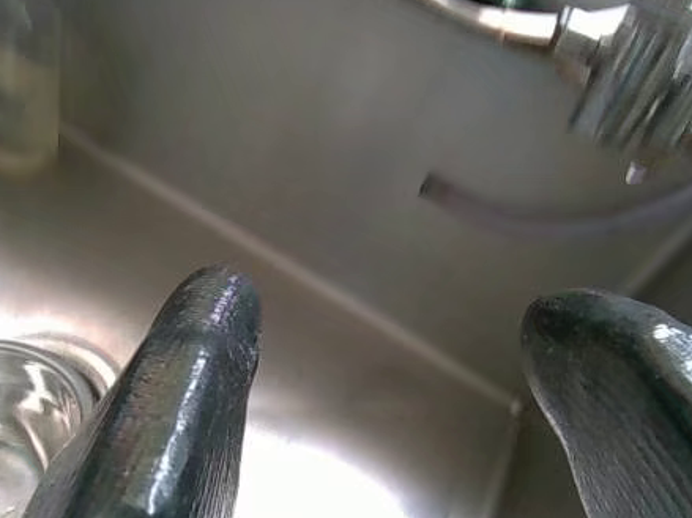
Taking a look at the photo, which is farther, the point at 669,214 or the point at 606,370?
the point at 669,214

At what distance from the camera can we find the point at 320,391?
0.414 metres

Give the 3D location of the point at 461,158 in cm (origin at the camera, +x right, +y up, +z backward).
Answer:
(6.8, 6.0, -38.3)

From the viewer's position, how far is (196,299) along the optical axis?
8.2cm

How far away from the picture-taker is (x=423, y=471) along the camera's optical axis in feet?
1.296

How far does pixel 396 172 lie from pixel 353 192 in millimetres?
35

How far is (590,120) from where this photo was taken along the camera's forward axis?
228 mm

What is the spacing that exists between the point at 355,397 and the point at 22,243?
0.246 m

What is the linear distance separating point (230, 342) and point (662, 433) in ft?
0.156

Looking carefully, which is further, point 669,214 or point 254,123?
point 254,123

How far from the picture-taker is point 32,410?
1.112 feet

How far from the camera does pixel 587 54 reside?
22.3 cm

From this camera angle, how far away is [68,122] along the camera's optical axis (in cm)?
48.8

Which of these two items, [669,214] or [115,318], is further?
[115,318]

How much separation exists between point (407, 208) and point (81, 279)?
0.220 metres

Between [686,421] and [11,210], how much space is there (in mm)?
454

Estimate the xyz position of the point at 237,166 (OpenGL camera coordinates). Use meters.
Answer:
(-0.078, 0.067, -0.452)

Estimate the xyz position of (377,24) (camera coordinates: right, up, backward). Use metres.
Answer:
(0.017, 0.133, -0.365)

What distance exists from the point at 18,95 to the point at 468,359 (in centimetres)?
35.8

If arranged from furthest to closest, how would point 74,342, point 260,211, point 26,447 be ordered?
point 260,211, point 74,342, point 26,447

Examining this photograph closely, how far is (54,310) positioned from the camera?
387 mm

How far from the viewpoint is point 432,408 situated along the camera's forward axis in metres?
0.433

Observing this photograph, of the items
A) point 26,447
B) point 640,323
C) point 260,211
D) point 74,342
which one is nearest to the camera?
point 640,323
